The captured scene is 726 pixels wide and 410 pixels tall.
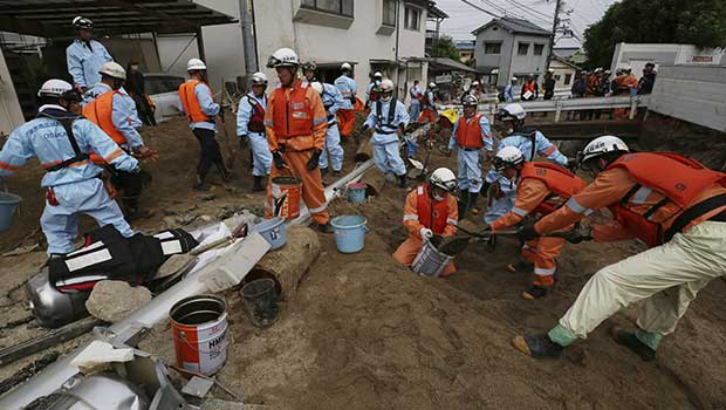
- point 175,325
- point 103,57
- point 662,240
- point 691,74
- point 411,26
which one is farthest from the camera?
point 411,26

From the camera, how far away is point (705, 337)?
3615 mm

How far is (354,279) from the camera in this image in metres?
3.62

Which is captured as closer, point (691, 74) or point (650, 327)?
point (650, 327)

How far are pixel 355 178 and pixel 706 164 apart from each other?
8.85m

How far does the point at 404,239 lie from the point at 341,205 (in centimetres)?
123

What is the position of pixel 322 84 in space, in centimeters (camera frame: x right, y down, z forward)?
(-85, -252, 768)

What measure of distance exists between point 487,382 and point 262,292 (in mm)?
1759

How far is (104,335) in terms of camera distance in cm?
248

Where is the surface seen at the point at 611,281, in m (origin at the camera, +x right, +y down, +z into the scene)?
(1.77, 0.55, 2.61)

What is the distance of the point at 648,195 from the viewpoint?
267cm

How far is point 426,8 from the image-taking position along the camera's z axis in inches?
843

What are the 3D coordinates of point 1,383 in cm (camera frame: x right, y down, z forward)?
(-242, 120, 245)

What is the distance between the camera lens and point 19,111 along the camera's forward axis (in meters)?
6.97

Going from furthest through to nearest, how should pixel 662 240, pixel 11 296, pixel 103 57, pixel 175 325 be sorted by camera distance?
pixel 103 57 → pixel 11 296 → pixel 662 240 → pixel 175 325

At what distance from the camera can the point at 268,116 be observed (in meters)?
4.45

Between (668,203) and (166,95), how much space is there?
9.97m

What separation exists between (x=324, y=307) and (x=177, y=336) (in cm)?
124

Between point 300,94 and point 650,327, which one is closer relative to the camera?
point 650,327

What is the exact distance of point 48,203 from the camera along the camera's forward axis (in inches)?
140

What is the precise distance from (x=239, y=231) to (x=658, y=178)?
383cm

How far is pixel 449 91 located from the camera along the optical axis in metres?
27.0

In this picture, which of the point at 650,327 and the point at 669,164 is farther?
the point at 650,327
